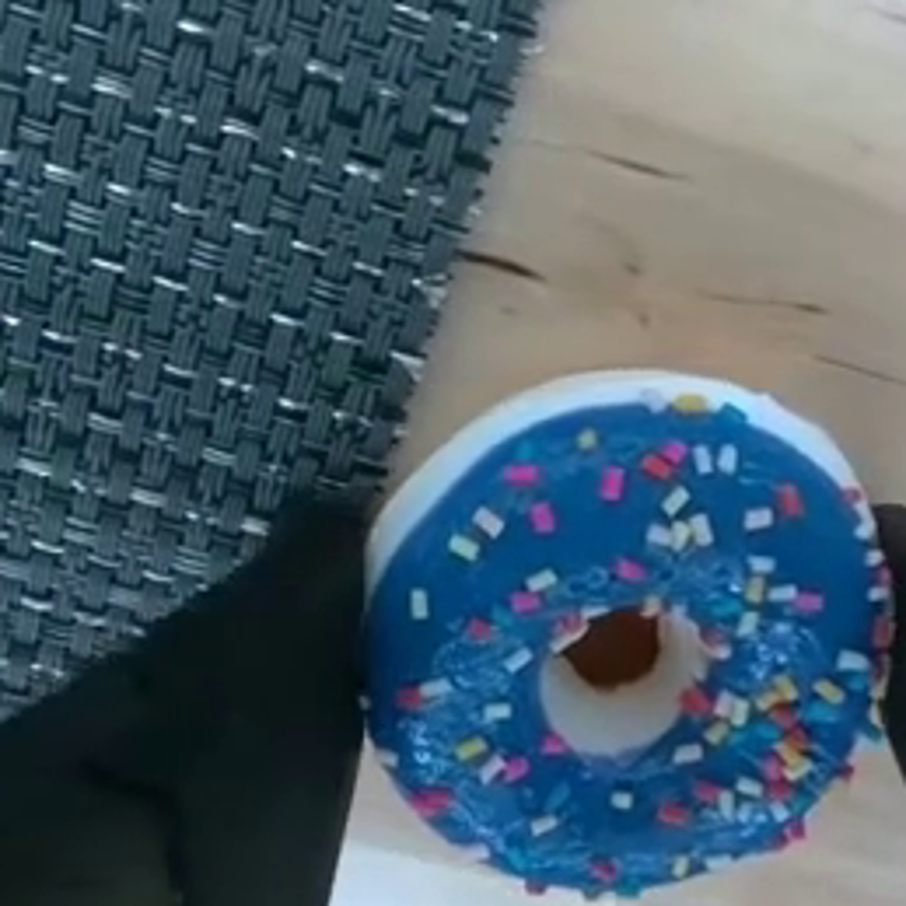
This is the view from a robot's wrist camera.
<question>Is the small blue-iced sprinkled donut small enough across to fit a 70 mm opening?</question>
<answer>yes</answer>
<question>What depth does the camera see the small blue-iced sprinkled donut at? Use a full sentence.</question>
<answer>Looking through the camera, the small blue-iced sprinkled donut is about 89 mm away.</answer>
